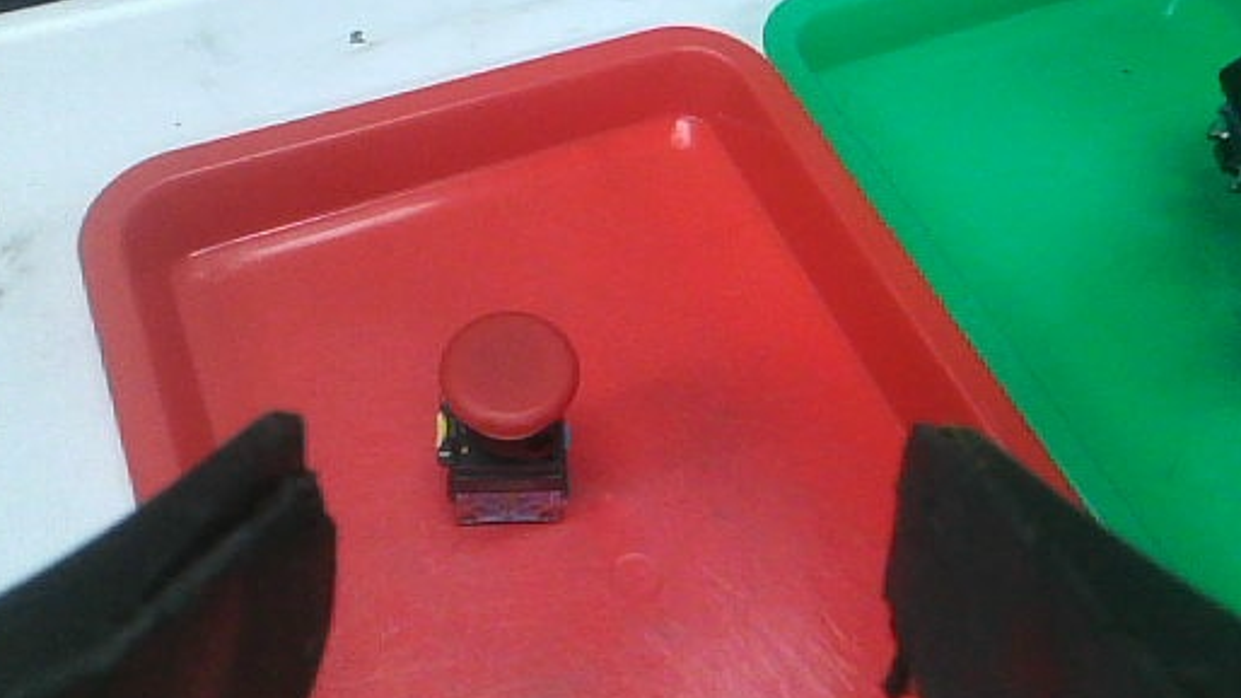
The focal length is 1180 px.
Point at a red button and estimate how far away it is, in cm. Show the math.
Position in the image: (510, 368)
Edge pixels: (440, 375), (578, 375)
Span in the image = 578 - 440 = 138 px
Physical span ≈ 3.7 cm
Distance from the camera = focal length × physical span / span in the image = 1180 × 3.7 / 138 = 31.6 cm
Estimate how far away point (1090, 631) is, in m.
0.080
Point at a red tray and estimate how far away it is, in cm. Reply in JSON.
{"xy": [638, 677], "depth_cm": 35.0}
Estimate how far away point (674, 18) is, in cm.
52.8
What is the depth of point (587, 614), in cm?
36.0
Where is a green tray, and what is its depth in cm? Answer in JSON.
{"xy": [1191, 334], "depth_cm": 44.6}
